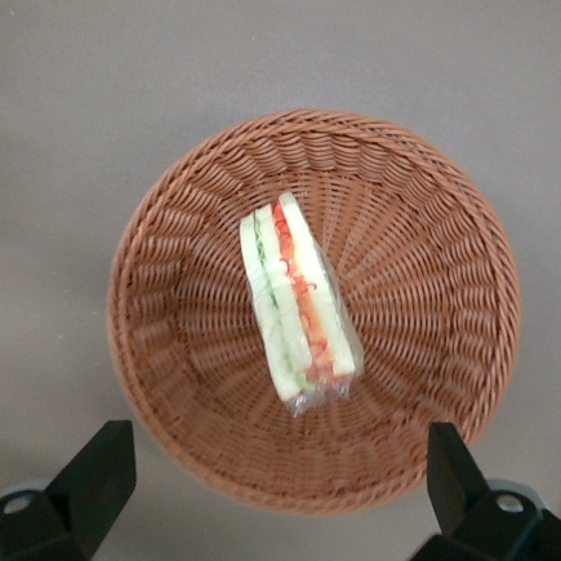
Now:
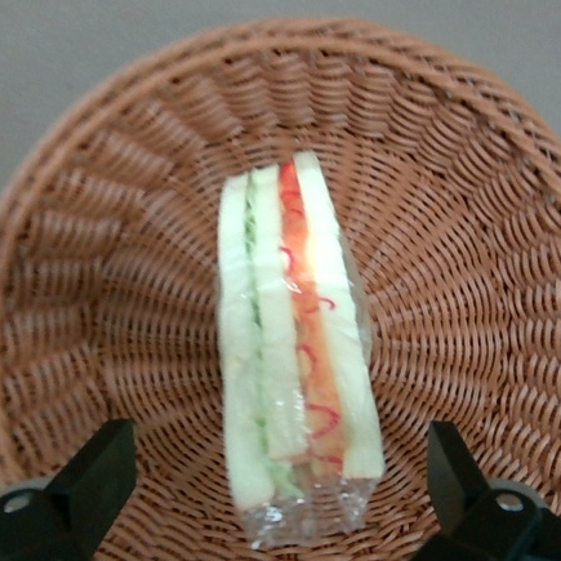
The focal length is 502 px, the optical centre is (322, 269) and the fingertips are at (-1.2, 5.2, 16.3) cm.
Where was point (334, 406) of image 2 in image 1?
[323, 340]
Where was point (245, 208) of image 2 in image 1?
[255, 237]
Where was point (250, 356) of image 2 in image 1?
[274, 324]
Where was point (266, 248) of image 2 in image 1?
[272, 260]
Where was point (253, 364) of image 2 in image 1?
[276, 327]
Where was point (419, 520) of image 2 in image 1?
[414, 414]
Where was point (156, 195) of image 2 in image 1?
[198, 238]
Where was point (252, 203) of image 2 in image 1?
[258, 233]
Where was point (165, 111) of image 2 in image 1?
[194, 189]
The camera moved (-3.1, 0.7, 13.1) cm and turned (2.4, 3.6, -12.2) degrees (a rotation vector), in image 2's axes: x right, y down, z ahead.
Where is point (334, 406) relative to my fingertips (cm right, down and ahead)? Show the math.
Same point in image 1: (323, 340)
Lens distortion: small
Without the rotation = (323, 340) rotated by (-2.4, -3.6, 12.2) degrees = (274, 357)
Parallax in x = 274 − 334 = -60 px
Pixels from centre = 274 − 322 = -48 px
Depth = (focal length × move right − pixels from centre × move ahead) ÷ parallax = (502 × (-3.1) − (-48) × 13.1) ÷ (-60) = (-1556.2 − (-628.8)) ÷ (-60) = -927.4 ÷ (-60) = 15.5 cm
Right of the camera = (x − centre x) × depth ÷ focal length = (334 − 322) × 15.5 ÷ 502 = 0.4 cm
Down from the camera = (y − centre y) × depth ÷ focal length = (406 − 269) × 15.5 ÷ 502 = 4.2 cm
Offset = (right, down, depth) − fingertips = (0.4, 4.2, 15.5) − (-1.2, 5.2, 16.3) = (1.6, -1.0, -0.8) cm
Between the fingers? maybe
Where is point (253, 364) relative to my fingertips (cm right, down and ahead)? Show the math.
Same point in image 1: (276, 327)
Lens distortion: small
Without the rotation = (276, 327) rotated by (-2.4, -3.6, 12.2) degrees = (230, 334)
Parallax in y = 334 − 364 = -30 px
Pixels from centre = 334 − 269 = 65 px
Depth = (focal length × move down − pixels from centre × move ahead) ÷ parallax = (502 × 0.7 − 65 × 13.1) ÷ (-30) = (351.4 − 851.5) ÷ (-30) = -500.1 ÷ (-30) = 16.7 cm
Right of the camera = (x − centre x) × depth ÷ focal length = (253 − 322) × 16.7 ÷ 502 = -2.3 cm
Down from the camera = (y − centre y) × depth ÷ focal length = (364 − 269) × 16.7 ÷ 502 = 3.2 cm
Offset = (right, down, depth) − fingertips = (-2.3, 3.2, 16.7) − (-1.2, 5.2, 16.3) = (-1.1, -2.0, 0.4) cm
Between the fingers? no
